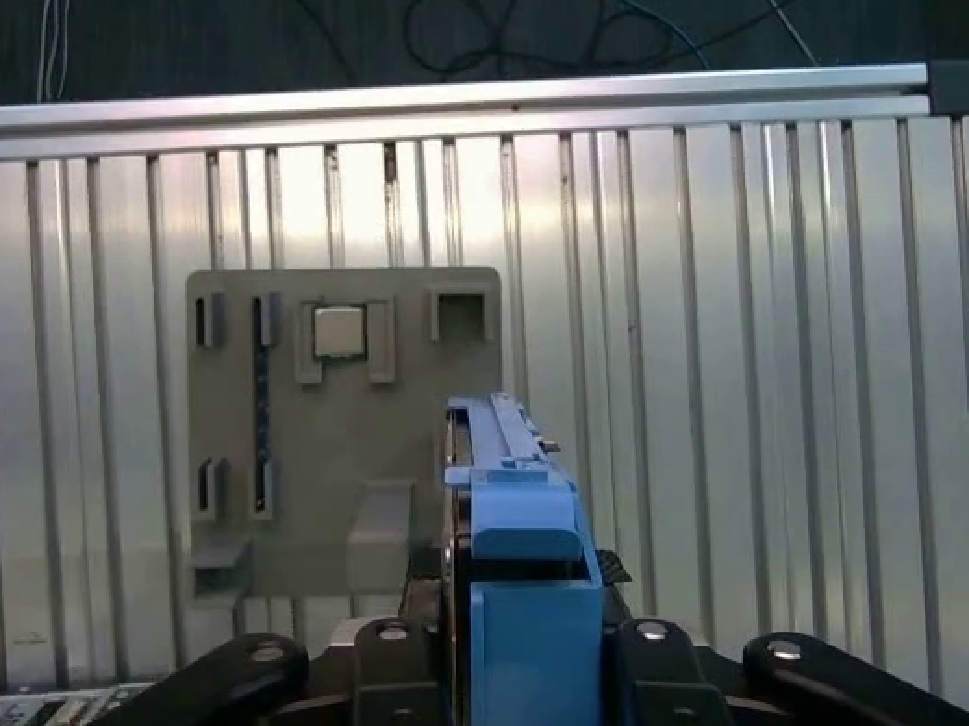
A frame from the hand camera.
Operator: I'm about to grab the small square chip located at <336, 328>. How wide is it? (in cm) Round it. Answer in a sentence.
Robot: To fit around the small square chip located at <336, 328>, the fingers should spread 3 cm.
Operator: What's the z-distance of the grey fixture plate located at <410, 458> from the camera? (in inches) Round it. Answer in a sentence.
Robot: In this image, the depth of the grey fixture plate located at <410, 458> is roughly 19 in.
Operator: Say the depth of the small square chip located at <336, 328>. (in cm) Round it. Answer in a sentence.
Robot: The small square chip located at <336, 328> is at a depth of 48 cm.
